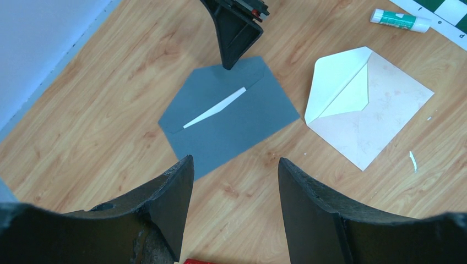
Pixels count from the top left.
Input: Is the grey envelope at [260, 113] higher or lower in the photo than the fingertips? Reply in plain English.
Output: The grey envelope at [260, 113] is higher in the photo.
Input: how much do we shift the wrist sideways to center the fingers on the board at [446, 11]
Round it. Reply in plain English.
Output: Looks like 33 centimetres to the right.
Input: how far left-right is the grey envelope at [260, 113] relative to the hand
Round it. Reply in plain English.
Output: Roughly 4 centimetres to the right.
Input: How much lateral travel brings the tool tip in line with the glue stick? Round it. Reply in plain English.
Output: Should be 26 centimetres to the right.
